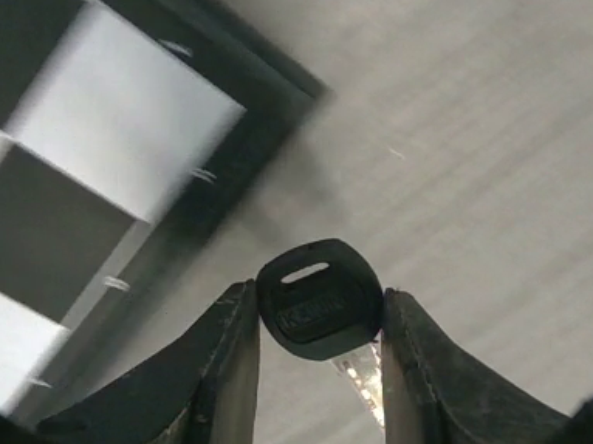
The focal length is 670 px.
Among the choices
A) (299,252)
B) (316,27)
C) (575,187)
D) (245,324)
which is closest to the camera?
(245,324)

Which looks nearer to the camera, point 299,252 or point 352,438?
point 299,252

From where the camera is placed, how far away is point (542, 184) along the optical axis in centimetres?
18.8

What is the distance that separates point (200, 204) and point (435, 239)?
7.1cm

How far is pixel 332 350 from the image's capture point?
0.152 m

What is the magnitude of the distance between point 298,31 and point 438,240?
7.2 cm

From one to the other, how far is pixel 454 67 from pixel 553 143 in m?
0.037

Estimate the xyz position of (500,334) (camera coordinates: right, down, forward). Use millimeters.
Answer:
(64, 35, 208)

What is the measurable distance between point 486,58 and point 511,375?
10.4 cm

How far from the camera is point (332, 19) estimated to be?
0.539ft

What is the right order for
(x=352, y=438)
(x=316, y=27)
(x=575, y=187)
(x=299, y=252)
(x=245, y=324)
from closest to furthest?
1. (x=245, y=324)
2. (x=299, y=252)
3. (x=316, y=27)
4. (x=575, y=187)
5. (x=352, y=438)

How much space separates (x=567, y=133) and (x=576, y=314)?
0.061 meters

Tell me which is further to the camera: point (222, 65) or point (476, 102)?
point (476, 102)

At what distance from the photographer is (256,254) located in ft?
0.618

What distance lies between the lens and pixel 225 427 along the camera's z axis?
0.292 feet

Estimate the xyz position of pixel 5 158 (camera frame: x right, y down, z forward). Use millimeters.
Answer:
(-64, -14, 150)

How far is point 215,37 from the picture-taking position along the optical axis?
14.3 cm

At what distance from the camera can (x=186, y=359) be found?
99mm

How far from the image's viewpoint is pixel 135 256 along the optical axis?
163 millimetres

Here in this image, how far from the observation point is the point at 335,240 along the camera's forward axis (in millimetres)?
145

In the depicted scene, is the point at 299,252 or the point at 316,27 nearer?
the point at 299,252

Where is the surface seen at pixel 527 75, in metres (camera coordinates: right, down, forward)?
(0.061, -0.039, 0.174)

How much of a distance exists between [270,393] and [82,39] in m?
0.119
